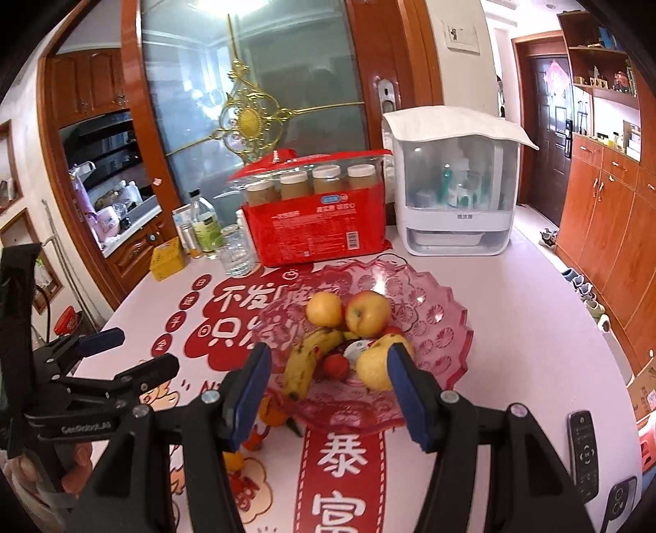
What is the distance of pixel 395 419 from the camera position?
201 millimetres

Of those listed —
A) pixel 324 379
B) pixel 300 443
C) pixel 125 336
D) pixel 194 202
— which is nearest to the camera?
pixel 300 443

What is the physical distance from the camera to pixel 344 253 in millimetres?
534

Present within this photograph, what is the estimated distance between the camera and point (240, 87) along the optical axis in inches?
18.62

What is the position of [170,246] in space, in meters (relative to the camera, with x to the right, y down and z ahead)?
(-0.511, -0.116, 0.688)

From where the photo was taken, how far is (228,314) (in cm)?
45.9

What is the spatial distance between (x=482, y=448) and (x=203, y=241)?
740mm

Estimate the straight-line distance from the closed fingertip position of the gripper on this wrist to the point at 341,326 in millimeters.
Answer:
229

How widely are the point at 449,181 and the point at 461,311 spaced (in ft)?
0.861

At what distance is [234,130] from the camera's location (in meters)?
0.548

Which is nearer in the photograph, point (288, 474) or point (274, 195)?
point (288, 474)

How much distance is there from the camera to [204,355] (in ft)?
1.256

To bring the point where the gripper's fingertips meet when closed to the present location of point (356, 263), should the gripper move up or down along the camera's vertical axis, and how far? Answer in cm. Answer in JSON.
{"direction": "up", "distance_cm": 6.6}

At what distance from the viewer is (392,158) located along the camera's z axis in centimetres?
44.8

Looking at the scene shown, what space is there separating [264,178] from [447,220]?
0.362 meters

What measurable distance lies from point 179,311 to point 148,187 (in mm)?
1722

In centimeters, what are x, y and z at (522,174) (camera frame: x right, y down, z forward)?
(229.0, -127.6, 210.3)

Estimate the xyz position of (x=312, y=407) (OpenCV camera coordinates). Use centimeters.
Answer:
(-1.8, 13.1, 24.0)

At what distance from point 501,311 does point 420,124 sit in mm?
349

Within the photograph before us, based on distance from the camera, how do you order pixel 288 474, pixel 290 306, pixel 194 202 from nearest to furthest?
1. pixel 288 474
2. pixel 290 306
3. pixel 194 202

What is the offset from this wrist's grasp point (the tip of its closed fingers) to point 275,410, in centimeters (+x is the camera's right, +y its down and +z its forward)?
(-6.4, 11.2, 13.1)

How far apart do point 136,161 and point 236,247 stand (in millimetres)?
2127

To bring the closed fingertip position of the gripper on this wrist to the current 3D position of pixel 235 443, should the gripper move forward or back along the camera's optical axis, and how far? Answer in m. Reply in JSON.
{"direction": "back", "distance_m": 0.070}

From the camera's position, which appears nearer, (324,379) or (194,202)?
(324,379)

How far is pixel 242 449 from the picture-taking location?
250 millimetres

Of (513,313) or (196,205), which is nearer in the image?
(513,313)

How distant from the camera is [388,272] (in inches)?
15.40
